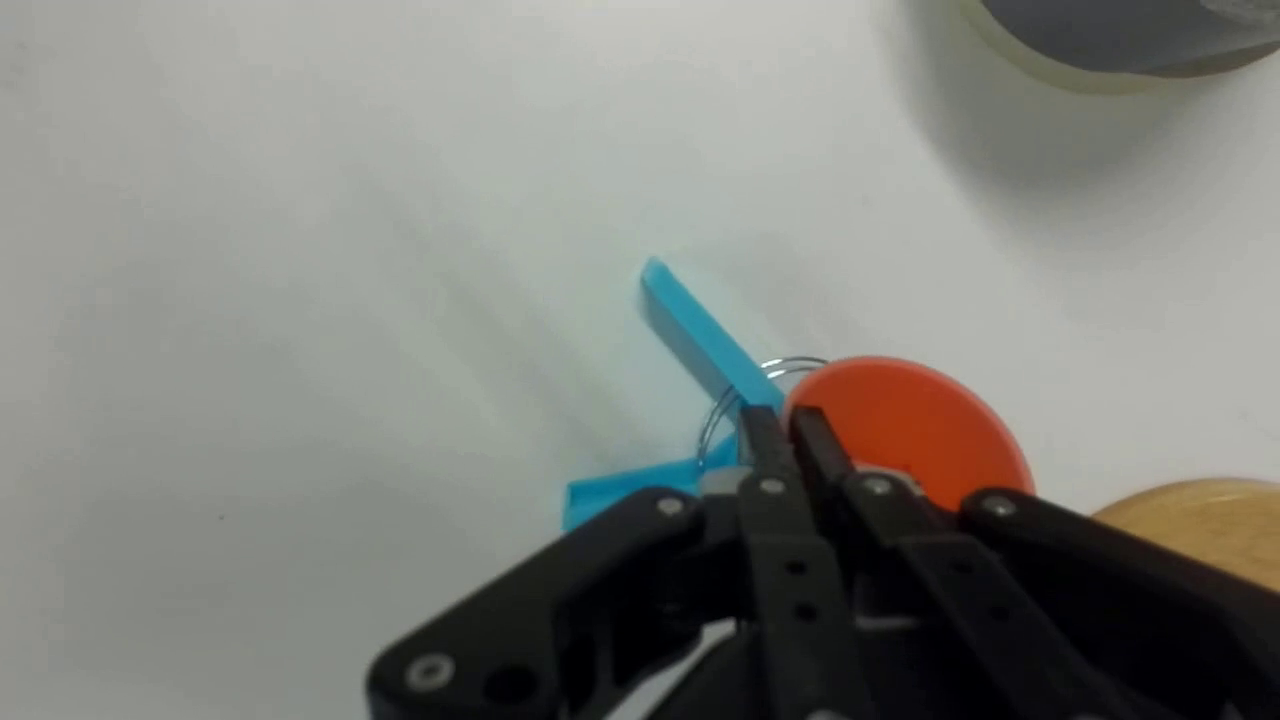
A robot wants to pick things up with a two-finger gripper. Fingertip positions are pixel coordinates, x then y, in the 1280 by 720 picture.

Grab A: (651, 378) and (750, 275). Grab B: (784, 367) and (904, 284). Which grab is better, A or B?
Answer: A

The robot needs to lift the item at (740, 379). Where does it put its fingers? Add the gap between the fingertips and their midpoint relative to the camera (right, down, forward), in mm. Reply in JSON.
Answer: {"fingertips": [[664, 363], [742, 294]], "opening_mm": 32, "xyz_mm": [18, -10, 222]}

